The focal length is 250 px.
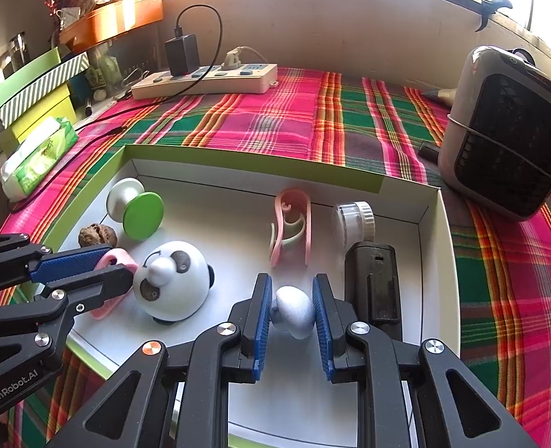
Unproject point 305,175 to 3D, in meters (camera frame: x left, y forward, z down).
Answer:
(-0.018, 0.148, -0.029)

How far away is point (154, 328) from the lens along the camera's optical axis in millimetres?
116

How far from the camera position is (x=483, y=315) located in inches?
4.16

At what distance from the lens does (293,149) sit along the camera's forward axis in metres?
0.210

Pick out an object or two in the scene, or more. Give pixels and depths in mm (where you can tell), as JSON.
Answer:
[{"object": "black block", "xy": [371, 283], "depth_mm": 106}, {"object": "panda dome", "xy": [173, 279], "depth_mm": 113}, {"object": "small jar", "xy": [353, 219], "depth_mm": 124}, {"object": "grey fan heater", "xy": [507, 131]}]

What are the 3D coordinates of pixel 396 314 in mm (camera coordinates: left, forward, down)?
(-53, 95, 41)

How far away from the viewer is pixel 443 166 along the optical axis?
167mm

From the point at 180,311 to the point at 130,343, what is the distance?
1.60 inches

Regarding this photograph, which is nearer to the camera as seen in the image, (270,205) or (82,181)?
(270,205)

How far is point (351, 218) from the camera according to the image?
0.125 metres

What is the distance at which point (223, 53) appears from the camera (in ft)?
1.422

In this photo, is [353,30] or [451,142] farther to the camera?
[353,30]

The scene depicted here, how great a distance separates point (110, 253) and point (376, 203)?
0.165 m

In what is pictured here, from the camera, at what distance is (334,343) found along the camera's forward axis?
0.071 metres

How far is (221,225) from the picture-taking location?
0.519 feet

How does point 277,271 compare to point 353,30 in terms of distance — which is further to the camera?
point 353,30

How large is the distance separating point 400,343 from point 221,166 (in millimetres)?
146

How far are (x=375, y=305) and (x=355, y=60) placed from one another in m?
0.445
